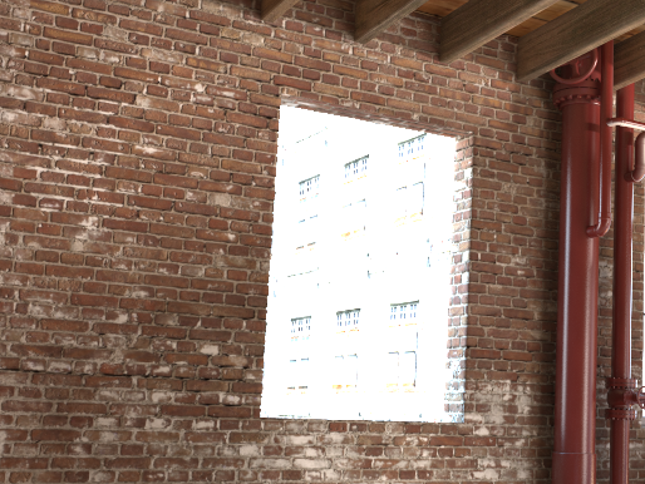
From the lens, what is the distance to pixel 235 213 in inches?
243

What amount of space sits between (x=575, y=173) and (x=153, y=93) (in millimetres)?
2620

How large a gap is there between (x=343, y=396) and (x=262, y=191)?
26198mm

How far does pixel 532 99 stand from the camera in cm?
712

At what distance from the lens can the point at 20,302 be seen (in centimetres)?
565

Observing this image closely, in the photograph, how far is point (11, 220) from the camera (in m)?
5.68

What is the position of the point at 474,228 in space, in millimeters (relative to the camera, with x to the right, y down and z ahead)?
(941, -82, 6810)

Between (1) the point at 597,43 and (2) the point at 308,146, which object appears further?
(2) the point at 308,146

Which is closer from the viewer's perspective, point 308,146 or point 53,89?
point 53,89

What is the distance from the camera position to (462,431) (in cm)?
660

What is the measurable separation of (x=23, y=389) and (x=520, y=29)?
3635mm

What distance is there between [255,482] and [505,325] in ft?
6.04

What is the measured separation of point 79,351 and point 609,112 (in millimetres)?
3423

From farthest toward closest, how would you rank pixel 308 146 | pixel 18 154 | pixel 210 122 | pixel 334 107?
pixel 308 146 → pixel 334 107 → pixel 210 122 → pixel 18 154

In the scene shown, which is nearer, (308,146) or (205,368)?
(205,368)

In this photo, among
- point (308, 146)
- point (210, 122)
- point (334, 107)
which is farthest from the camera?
point (308, 146)

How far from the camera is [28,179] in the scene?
5736 mm

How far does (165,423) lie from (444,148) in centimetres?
2308

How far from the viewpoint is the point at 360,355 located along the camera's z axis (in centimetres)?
3132

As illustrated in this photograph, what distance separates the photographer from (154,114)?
6.04m

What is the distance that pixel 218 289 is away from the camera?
607 cm

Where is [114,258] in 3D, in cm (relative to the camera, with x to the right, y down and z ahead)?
(-104, 9, 587)

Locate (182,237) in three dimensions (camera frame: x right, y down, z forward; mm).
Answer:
(-722, -23, 6023)
